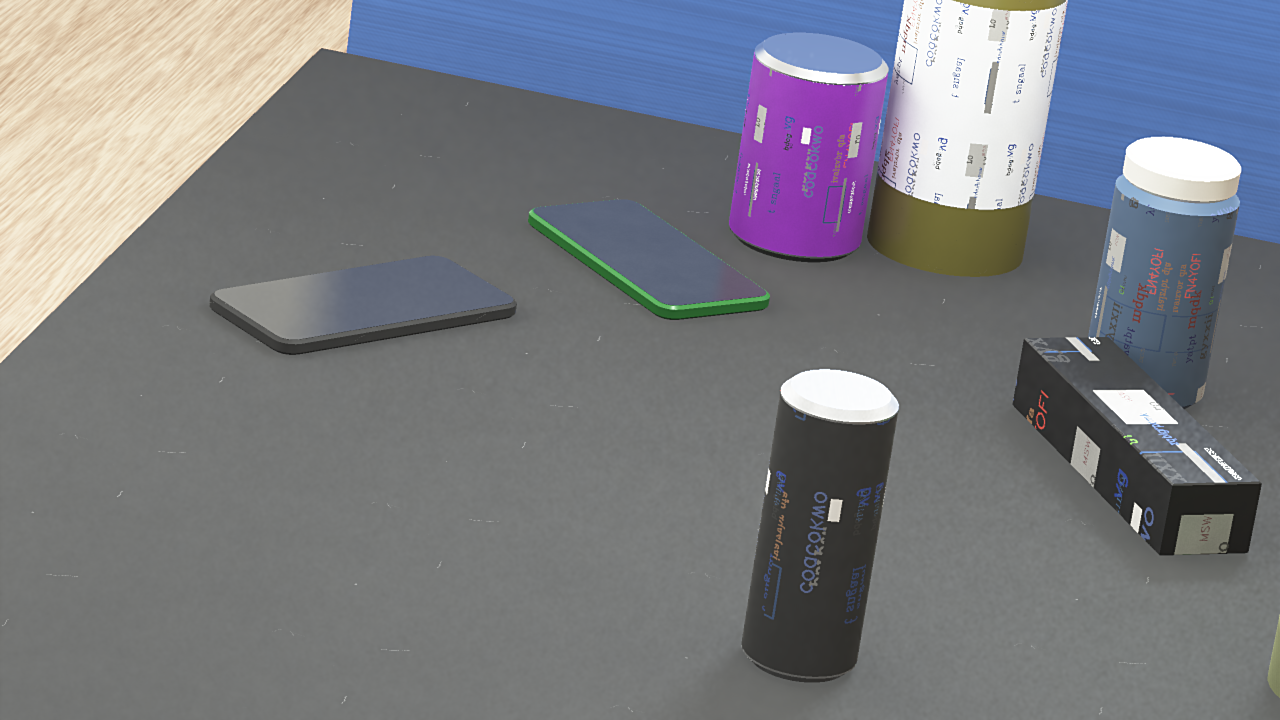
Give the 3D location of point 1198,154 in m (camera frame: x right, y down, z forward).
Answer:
(0.289, -0.106, 2.587)

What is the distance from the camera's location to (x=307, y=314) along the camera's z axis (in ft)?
8.388

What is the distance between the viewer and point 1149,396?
2.523 meters

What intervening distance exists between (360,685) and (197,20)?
118.75 inches

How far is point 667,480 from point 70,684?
0.396m

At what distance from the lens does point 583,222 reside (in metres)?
2.733

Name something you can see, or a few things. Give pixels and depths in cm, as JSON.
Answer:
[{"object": "jar", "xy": [1168, 260], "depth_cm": 256.8}, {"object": "can", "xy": [808, 147], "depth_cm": 271.5}]

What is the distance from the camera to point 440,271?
8.651 feet

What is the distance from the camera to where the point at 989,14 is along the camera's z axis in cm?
269.9

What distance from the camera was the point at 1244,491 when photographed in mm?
2437

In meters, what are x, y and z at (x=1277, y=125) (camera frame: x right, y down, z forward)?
(0.377, -0.139, 2.963)

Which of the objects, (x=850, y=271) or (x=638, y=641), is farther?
(x=850, y=271)

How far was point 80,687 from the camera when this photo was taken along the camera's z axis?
2.151 meters

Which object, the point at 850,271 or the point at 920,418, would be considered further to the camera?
the point at 850,271

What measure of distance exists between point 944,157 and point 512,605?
0.547 meters

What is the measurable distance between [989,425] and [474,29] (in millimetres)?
617

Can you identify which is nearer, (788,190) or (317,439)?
(317,439)

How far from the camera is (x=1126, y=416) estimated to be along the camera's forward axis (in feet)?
8.182
